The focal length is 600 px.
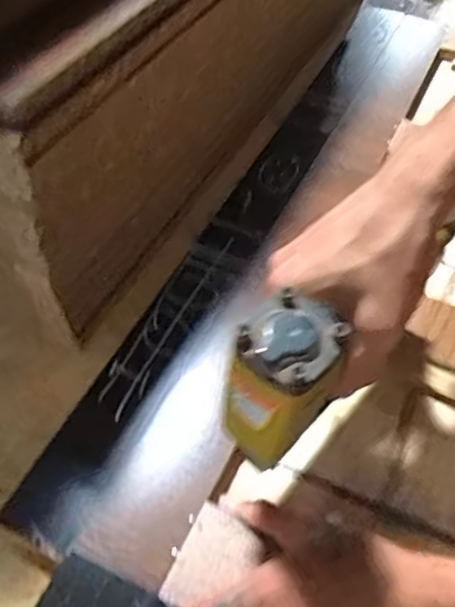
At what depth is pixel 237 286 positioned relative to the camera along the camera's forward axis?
19.35 inches

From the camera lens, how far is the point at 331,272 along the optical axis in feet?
0.982

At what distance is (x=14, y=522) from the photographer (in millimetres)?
372

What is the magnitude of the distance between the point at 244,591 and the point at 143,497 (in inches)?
3.66

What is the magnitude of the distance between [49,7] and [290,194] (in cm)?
27.1

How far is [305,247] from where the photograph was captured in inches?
12.57

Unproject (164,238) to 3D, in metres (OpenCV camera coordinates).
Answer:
(-0.057, -0.059, 0.547)

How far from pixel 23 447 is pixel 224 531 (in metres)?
0.157

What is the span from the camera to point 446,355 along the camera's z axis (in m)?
0.458

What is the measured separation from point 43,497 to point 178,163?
0.286 meters

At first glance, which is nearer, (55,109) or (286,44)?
(55,109)

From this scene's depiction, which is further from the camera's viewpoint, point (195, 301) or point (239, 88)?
point (239, 88)

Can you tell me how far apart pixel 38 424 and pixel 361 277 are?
0.268 meters

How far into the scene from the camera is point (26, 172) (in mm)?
331

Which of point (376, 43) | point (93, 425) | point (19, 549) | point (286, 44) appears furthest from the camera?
point (376, 43)

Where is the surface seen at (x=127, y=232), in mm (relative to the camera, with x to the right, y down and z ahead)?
(-80, -57, 480)

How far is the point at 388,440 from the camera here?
424 millimetres

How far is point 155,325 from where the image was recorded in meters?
0.468

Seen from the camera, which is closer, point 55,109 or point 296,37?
point 55,109

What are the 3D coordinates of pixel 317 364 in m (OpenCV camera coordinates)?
(0.040, 0.027, 0.269)

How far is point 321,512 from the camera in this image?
39.6cm

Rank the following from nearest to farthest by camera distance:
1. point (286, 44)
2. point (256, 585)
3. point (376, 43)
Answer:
point (256, 585) < point (286, 44) < point (376, 43)

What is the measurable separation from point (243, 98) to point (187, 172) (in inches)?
4.58
